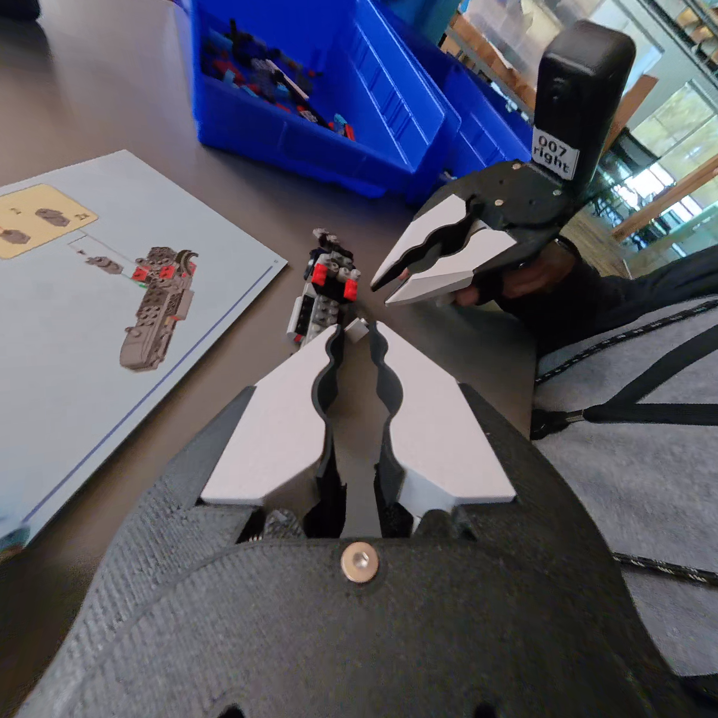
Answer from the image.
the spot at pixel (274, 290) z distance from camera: 8 inches
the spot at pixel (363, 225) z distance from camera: 12 inches
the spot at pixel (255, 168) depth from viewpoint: 10 inches
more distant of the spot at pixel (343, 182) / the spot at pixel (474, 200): the spot at pixel (343, 182)
